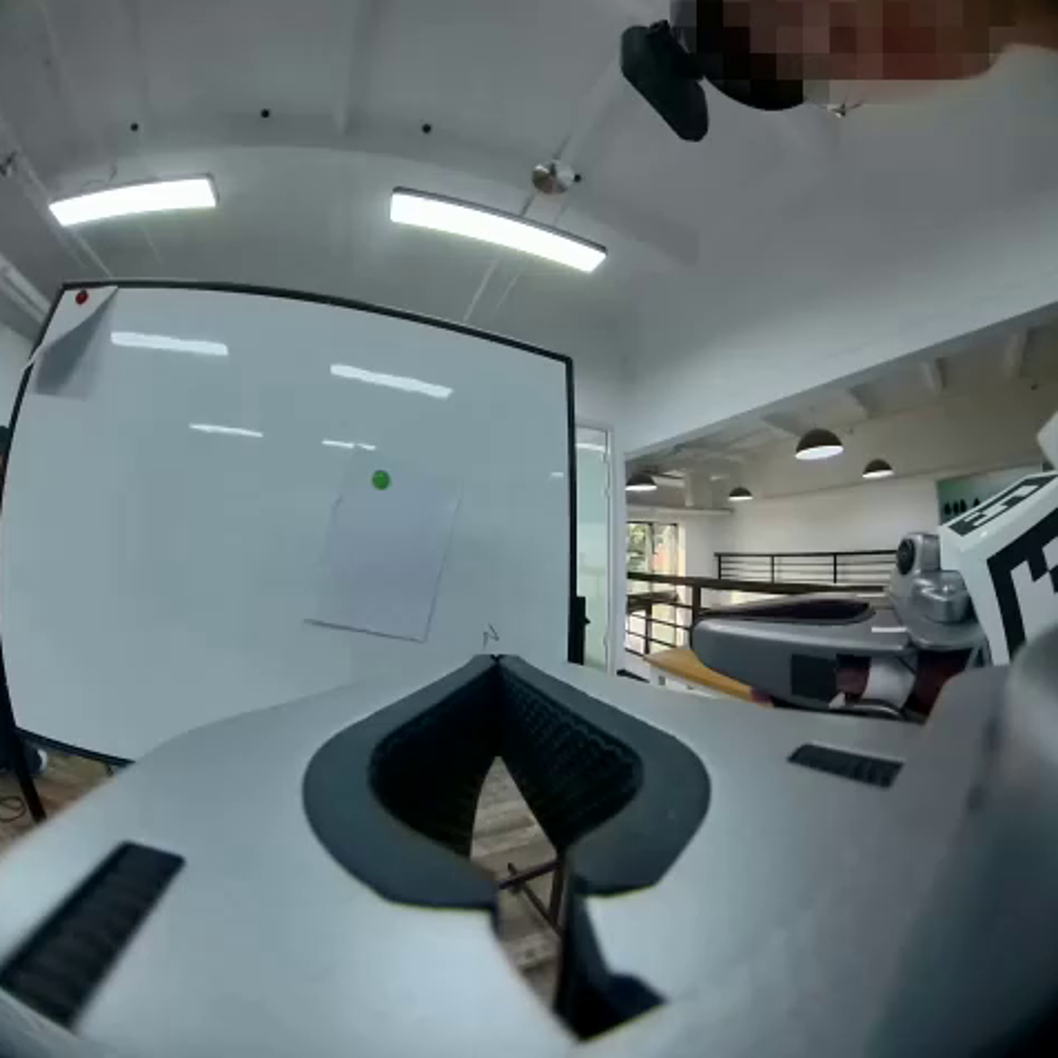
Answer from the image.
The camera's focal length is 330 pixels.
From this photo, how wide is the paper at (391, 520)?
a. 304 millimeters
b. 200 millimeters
b
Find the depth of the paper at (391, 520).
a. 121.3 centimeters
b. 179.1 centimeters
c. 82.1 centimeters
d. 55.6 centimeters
d
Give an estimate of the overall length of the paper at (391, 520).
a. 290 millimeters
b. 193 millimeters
a
